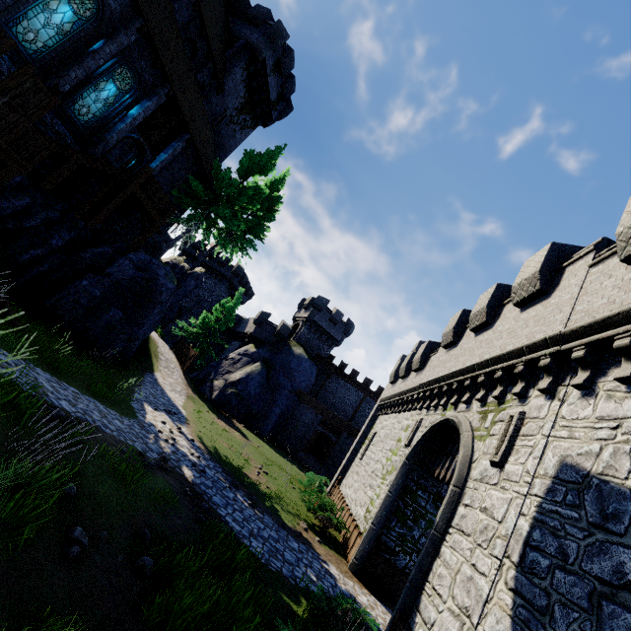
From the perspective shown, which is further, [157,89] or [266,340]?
[266,340]

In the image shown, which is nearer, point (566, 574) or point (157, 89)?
point (566, 574)

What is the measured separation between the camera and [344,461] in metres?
24.9

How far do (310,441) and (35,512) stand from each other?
98.4ft

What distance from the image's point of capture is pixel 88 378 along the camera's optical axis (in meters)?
12.4

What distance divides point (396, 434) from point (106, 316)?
17.0 metres

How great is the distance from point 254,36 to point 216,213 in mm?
16699

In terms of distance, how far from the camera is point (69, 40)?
12.9 meters

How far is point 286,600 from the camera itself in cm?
730

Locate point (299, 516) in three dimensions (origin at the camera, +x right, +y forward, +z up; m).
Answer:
(-0.74, 14.33, -9.11)

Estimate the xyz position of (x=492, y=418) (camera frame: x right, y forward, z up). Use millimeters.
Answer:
(5119, 9125, -2980)

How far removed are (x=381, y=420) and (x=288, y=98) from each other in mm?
31699

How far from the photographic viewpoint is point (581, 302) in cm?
749

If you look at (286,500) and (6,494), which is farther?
(286,500)

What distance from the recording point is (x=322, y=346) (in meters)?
41.0

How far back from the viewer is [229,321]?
3547 cm

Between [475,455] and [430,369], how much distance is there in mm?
8204

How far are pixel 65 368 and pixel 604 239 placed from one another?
1651 centimetres

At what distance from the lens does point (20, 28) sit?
11.6m

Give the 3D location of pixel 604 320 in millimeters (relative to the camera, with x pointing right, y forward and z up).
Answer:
(5800, 6324, -109)

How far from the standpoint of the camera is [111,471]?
6195 millimetres

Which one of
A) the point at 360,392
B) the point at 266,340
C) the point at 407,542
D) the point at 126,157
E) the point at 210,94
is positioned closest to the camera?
the point at 407,542

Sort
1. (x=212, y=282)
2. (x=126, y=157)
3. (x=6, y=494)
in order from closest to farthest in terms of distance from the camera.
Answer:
1. (x=6, y=494)
2. (x=126, y=157)
3. (x=212, y=282)
